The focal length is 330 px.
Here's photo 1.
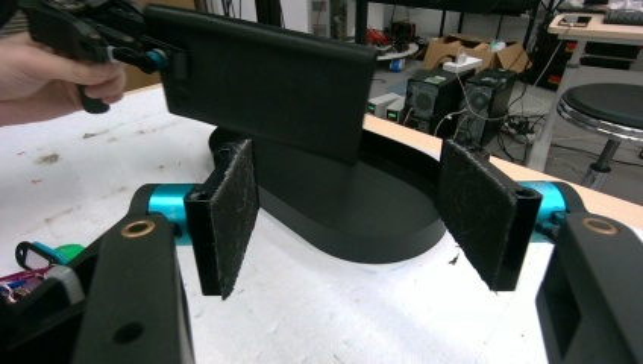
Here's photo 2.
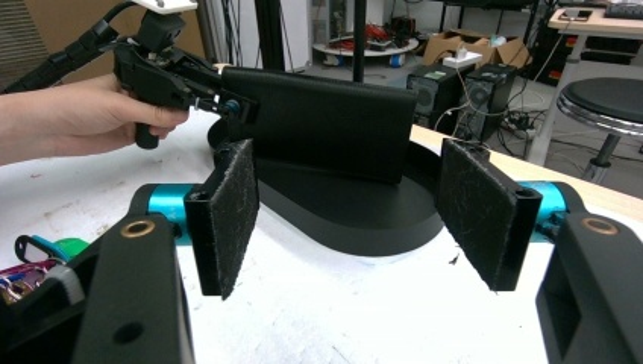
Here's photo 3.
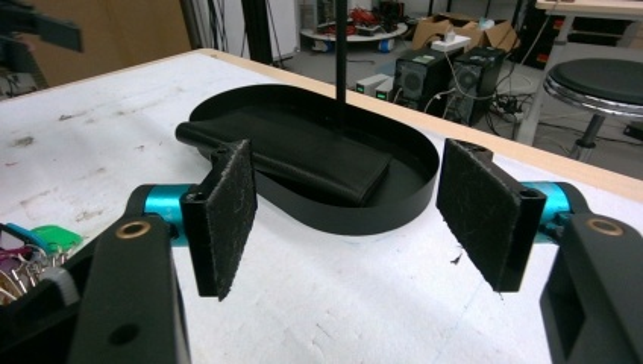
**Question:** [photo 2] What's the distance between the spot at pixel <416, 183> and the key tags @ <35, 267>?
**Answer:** 0.324 m

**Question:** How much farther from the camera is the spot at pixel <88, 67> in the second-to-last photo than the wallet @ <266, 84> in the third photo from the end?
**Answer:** 1.305 m

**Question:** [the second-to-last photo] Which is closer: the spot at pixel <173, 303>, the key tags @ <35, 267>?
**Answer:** The spot at pixel <173, 303>

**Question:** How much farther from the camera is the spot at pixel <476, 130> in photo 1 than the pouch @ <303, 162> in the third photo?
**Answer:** 1.311 m

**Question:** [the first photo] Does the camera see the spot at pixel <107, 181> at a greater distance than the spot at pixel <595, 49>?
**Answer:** No

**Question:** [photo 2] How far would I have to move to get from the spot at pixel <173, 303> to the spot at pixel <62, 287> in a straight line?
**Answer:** 0.031 m

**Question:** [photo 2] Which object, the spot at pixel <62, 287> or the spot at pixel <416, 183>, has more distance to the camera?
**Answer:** The spot at pixel <416, 183>

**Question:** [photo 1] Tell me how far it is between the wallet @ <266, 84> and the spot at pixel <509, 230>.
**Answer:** 0.227 m

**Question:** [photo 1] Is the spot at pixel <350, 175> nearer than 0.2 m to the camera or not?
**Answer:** No

